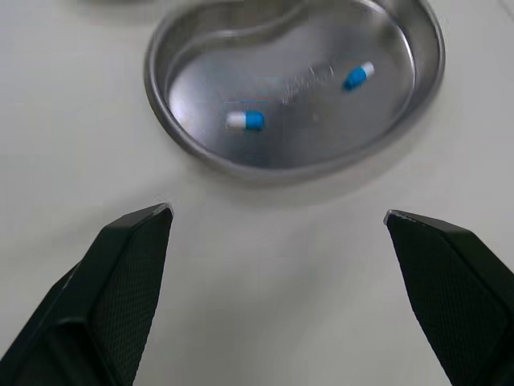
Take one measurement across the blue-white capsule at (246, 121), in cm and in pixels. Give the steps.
True span ~ 2.0 cm
Endpoints: (226, 121), (263, 121)
Span in pixels = 263 - 226 = 37 px
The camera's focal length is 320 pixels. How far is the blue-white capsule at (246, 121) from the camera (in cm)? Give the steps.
Depth = focal length * true span / span in pixels = 320 * 2.0 / 37 = 17.3 cm
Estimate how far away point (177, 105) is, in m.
0.172
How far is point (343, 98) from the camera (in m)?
0.189
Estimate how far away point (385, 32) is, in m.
0.197
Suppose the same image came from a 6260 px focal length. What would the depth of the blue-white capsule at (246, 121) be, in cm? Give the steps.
Depth = focal length * true span / span in pixels = 6260 * 2.0 / 37 = 338.4 cm
